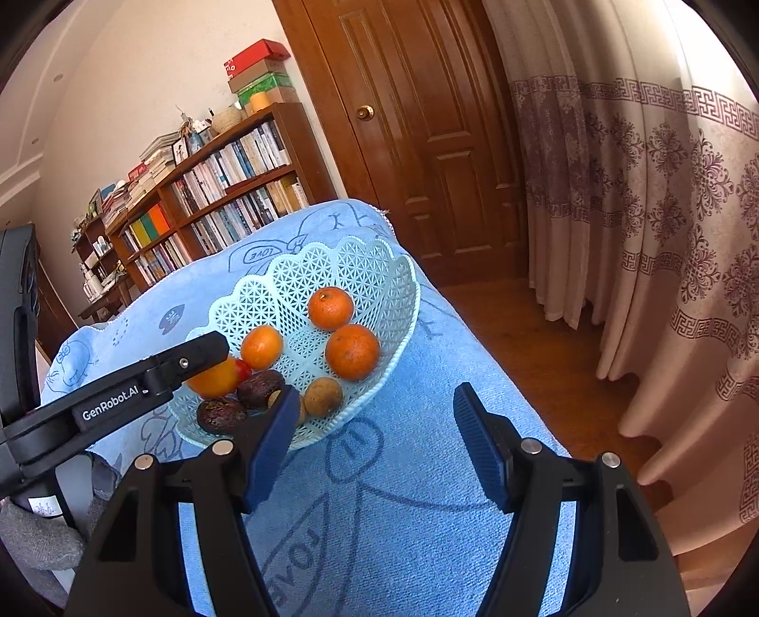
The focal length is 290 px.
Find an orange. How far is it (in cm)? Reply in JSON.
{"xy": [351, 352], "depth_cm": 18.7}
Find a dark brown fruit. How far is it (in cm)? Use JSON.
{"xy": [219, 416], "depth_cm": 16.2}
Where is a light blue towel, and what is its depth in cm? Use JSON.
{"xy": [378, 519], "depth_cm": 12.4}
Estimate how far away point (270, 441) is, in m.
0.081
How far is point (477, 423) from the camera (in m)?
0.088
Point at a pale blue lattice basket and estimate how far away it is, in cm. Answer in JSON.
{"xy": [380, 284], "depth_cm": 24.0}
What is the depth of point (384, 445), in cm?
16.1
